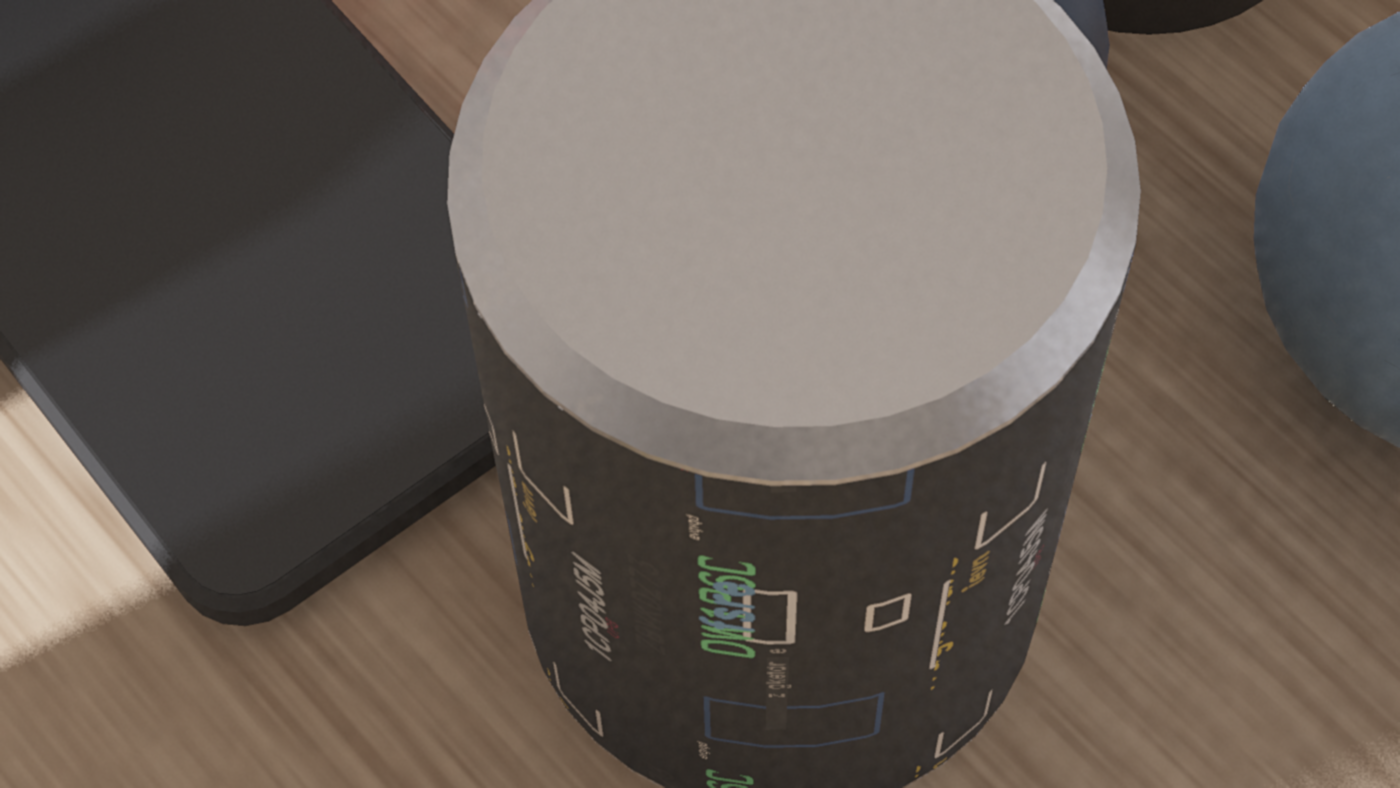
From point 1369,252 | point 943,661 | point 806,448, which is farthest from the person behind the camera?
point 1369,252

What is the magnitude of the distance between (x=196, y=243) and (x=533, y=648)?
0.083 meters

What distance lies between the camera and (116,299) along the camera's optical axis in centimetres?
37.4

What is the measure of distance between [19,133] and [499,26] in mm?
78

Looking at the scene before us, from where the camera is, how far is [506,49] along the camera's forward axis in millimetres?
271

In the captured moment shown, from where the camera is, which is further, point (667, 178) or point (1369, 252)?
point (1369, 252)

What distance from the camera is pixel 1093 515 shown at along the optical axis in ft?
1.193

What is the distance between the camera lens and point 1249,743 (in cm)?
34.7

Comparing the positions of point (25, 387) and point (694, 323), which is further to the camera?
point (25, 387)

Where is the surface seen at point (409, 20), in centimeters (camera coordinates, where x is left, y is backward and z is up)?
(4.8, -40.8, 6.1)

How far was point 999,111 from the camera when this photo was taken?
0.265 meters

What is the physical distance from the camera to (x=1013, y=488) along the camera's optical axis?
0.270 m

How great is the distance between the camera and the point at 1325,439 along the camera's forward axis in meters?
0.369

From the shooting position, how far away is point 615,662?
30.8cm

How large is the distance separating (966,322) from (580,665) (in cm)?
9.0

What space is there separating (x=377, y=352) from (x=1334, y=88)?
14.2 cm

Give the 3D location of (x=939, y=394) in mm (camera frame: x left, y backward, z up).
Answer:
(-24, -249, 0)

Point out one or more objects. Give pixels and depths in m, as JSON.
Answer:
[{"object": "can", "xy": [789, 362], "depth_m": 0.251}]
